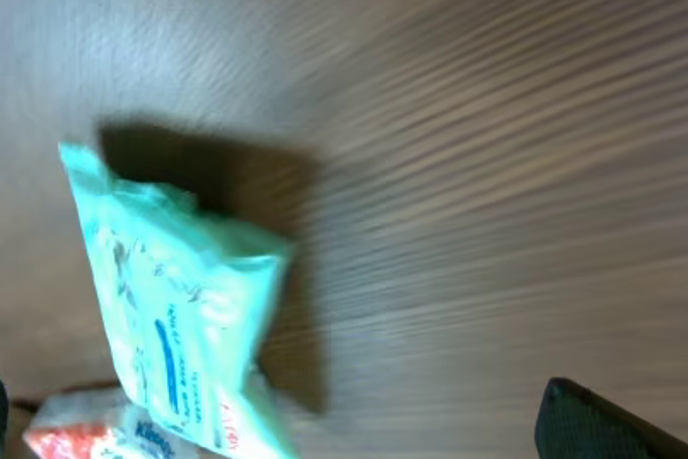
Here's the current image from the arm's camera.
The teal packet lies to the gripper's left.
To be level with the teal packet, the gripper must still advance 58 mm.
